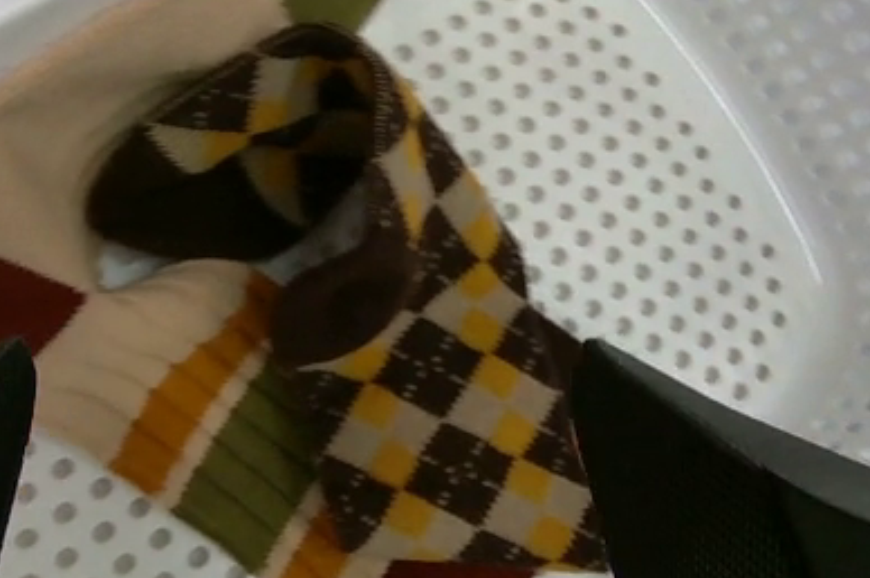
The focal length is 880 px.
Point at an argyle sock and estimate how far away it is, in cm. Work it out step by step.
Pixel: (415, 346)
Opposite edges: (198, 86), (568, 567)
Size in pixels = √((568 − 198)² + (567 − 86)²) = 607 px
True size ≈ 16.5 cm
Distance = focal length × true size ÷ size in pixels = 880 × 16.5 ÷ 607 = 23.9 cm
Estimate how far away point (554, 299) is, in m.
0.29
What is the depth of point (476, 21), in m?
0.30
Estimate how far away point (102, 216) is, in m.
0.23
